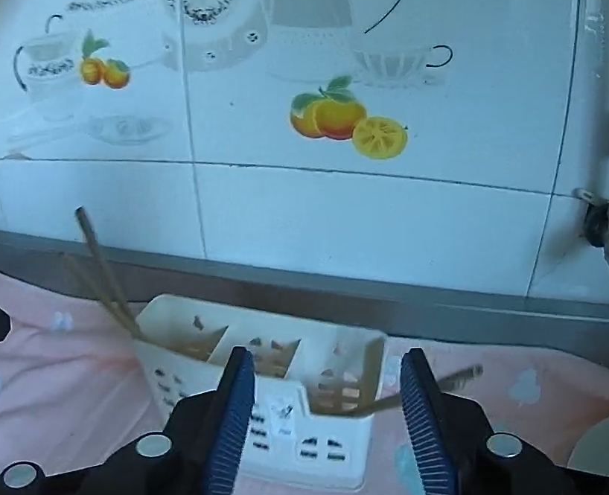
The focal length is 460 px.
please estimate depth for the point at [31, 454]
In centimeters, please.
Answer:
About 37.2cm.
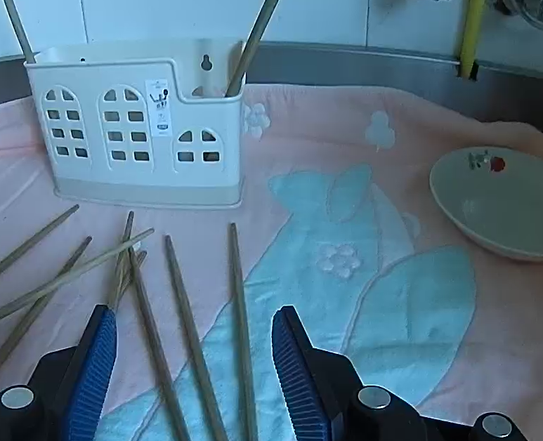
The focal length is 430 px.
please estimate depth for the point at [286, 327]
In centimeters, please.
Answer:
About 11.1cm.
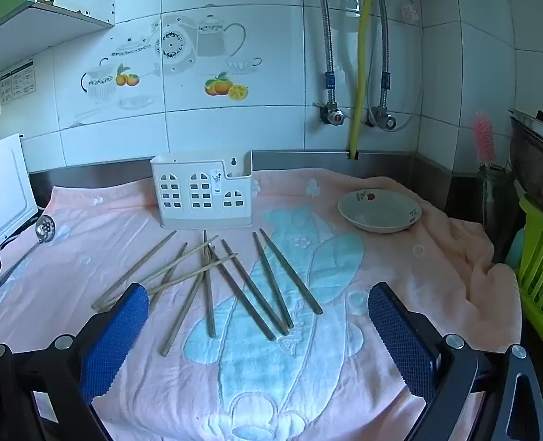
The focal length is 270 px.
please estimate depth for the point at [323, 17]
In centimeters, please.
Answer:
About 45.5cm.
